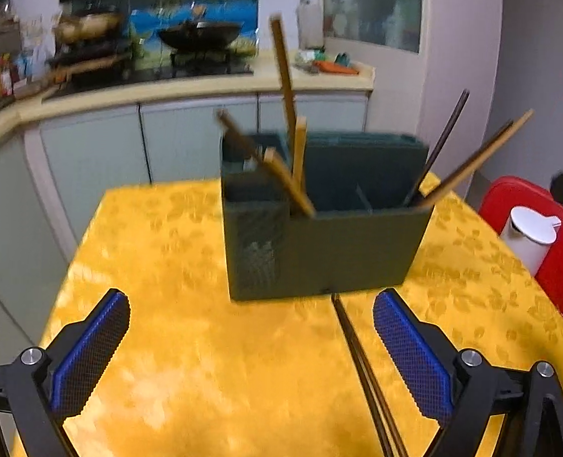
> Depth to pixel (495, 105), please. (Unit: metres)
Close to 1.705 m.
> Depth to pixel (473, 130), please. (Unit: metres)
Close to 0.814 m.
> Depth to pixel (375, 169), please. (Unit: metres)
Close to 0.297 m.
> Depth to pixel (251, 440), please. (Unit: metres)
Close to 0.210 m.
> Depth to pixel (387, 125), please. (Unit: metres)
Close to 0.906 m.
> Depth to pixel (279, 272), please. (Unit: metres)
Close to 0.306 m.
